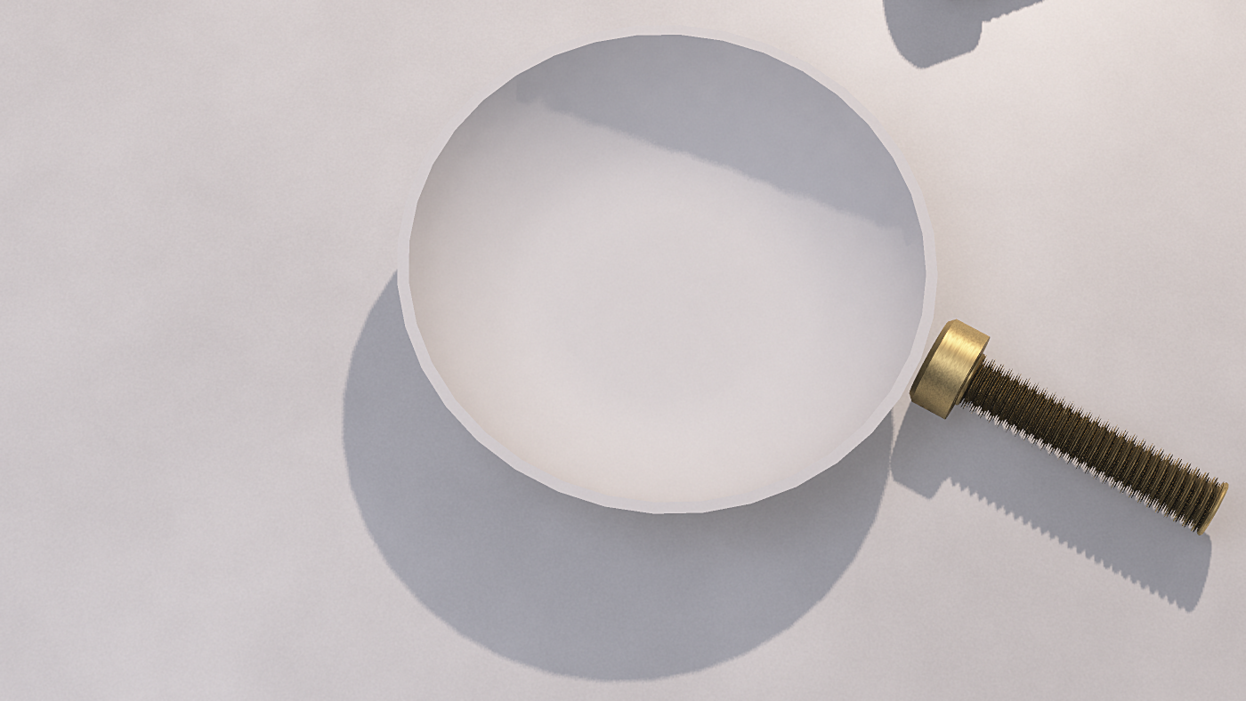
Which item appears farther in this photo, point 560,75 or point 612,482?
point 560,75

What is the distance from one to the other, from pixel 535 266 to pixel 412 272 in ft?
0.140

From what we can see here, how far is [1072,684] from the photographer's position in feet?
1.919

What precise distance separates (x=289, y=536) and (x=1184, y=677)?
23.2cm

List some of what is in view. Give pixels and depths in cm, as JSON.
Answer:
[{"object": "bolt", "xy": [1059, 426], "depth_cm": 59.2}]

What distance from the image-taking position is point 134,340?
616 millimetres

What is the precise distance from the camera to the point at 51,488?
0.599 m

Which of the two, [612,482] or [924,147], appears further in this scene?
[924,147]

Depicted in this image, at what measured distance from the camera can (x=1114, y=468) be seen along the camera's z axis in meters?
0.593

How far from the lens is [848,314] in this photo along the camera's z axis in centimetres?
61.3

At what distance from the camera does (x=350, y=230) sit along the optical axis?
0.630m

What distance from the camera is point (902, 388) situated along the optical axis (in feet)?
1.910

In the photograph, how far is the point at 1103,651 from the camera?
0.588m

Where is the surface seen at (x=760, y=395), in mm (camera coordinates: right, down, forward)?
(36, 12, 610)

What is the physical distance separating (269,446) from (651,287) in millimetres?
110

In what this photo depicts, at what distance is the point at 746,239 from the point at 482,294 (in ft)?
0.243

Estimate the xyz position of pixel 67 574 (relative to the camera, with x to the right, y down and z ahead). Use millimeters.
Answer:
(-142, 57, 590)
